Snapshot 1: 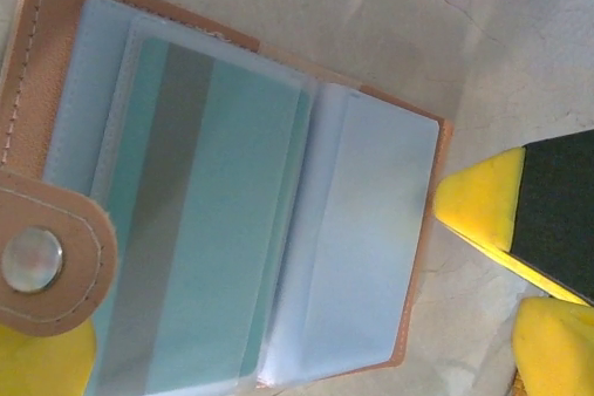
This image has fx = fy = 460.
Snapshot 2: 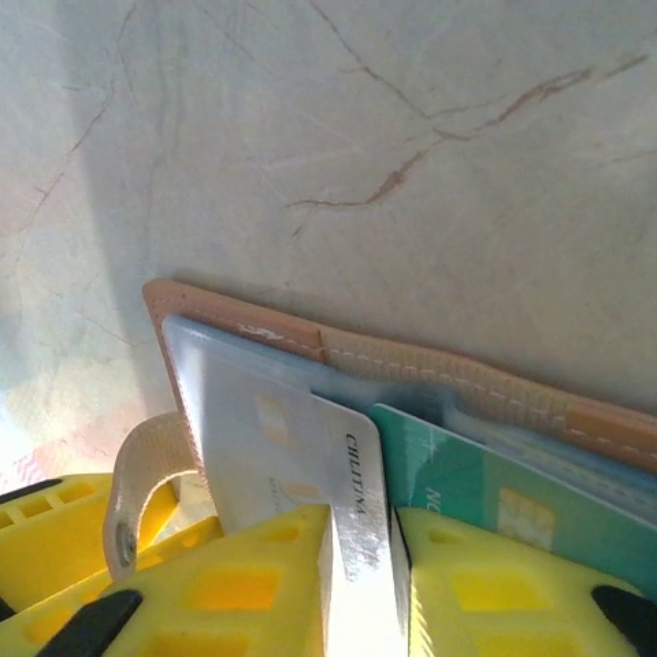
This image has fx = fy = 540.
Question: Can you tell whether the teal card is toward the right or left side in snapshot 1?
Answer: left

